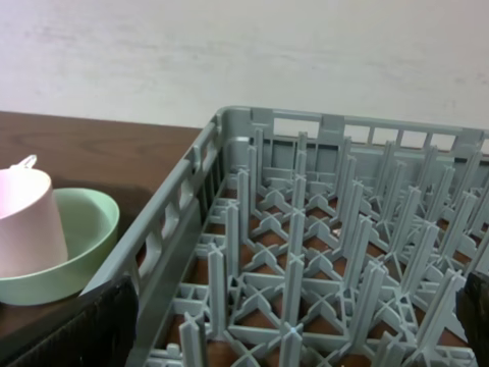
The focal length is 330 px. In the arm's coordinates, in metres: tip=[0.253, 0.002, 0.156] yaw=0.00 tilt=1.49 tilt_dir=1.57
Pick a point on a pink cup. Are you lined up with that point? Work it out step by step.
Pink cup: at (17, 246)
Where the gripper would land if lowered straight down: below the picture
Offset right in the picture ≈ -0.199 m
Offset up in the picture ≈ 0.120 m
Picture right, in the arm's axes = (cos(yaw), sin(yaw)) = (cos(0.00), sin(0.00)) = (1.000, 0.000)
Picture up, in the arm's axes = (-sin(yaw), cos(yaw)) = (0.000, 1.000)
Move = offset right × picture right + offset up × picture up = -0.199 × (1.000, 0.000) + 0.120 × (0.000, 1.000) = (-0.199, 0.120) m
Goal = tip + move = (0.253, 0.002) + (-0.199, 0.120) = (0.054, 0.122) m
Distance to move = √((-0.199)² + 0.120²) = 0.232 m
Lined up (within 0.02 m)? 0.232 ≥ 0.02, so no
